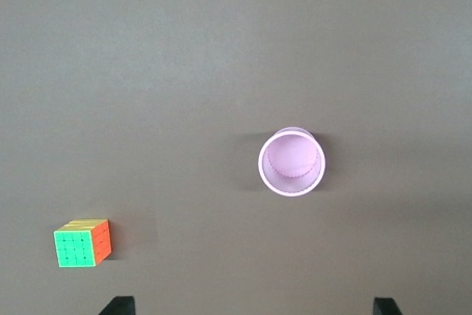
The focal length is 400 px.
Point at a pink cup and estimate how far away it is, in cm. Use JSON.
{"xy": [291, 159], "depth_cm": 63.6}
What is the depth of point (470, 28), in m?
0.593
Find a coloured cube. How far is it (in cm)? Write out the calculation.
Location: (83, 239)
Edge pixels: (82, 219), (82, 266)
Span in the image = 266 - 219 = 47 px
True span ≈ 7.7 cm
Distance from the camera = focal length * true span / span in the image = 400 * 7.7 / 47 = 65.5 cm
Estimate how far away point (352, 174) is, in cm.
64.2
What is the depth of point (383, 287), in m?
0.676
